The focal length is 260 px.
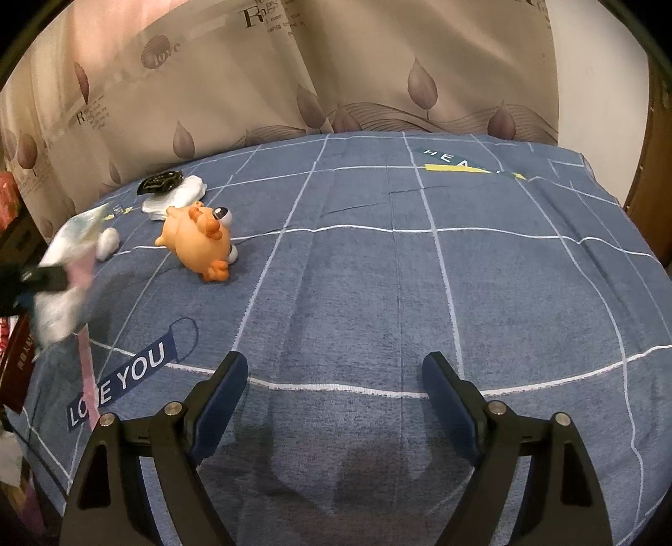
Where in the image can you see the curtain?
[294, 63]

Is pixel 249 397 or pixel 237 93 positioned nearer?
pixel 249 397

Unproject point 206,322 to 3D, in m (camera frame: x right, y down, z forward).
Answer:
(-0.084, 0.024, 0.154)

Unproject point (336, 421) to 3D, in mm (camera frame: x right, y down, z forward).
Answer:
(1, 60, 104)

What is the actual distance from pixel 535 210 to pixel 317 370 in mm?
249

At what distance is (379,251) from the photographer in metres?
0.177

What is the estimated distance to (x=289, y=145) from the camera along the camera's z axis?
0.373 m

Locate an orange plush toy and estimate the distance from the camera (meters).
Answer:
[198, 240], 0.157 meters

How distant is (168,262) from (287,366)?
0.171m

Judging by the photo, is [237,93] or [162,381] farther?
[237,93]

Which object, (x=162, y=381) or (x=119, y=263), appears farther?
(x=119, y=263)

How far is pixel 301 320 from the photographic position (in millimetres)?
146

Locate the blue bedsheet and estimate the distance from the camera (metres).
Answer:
[378,273], 0.164 metres

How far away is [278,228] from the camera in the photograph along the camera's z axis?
0.214m

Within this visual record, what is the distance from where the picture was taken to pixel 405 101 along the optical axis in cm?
33.5

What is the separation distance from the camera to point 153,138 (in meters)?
0.380

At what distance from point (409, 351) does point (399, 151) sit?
0.279 m

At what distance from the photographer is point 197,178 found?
296 millimetres

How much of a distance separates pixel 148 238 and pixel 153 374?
0.200 metres

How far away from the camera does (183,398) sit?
4.60 inches
